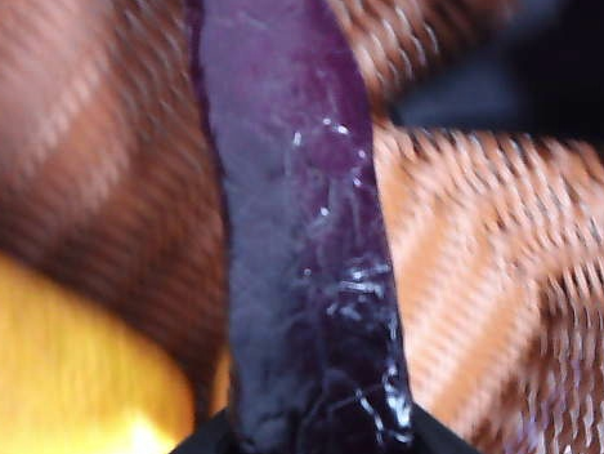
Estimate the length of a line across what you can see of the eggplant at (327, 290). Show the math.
Actual span ≈ 2.9 cm
Edge pixels: (231, 300), (393, 284)
Apparent span = √((393 − 231)² + (300 − 284)²) = 163 px
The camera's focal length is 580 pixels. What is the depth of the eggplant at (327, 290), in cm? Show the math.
Depth = focal length × actual span / apparent span = 580 × 2.9 / 163 = 10.3 cm
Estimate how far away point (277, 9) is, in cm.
11.1
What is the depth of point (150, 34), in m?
0.205
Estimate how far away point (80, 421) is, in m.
0.179
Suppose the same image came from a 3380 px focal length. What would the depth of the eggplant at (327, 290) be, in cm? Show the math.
Depth = focal length × actual span / apparent span = 3380 × 2.9 / 163 = 60.1 cm
